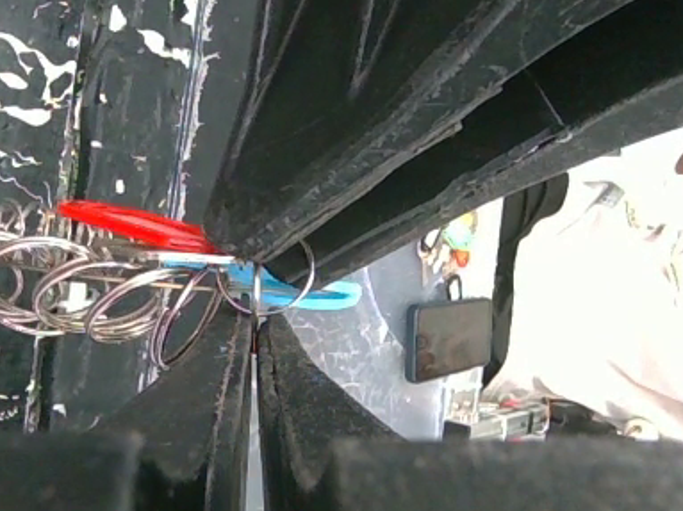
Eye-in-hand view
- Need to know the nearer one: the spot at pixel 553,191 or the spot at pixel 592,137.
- The spot at pixel 592,137.
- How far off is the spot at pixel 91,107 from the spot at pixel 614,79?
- Roughly 12.6 inches.
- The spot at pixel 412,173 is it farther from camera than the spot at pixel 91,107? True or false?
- False.
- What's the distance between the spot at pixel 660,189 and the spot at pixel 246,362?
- Roughly 45.0 inches.
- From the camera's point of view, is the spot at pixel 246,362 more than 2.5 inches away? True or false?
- True.
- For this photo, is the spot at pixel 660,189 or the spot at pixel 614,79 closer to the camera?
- The spot at pixel 614,79.
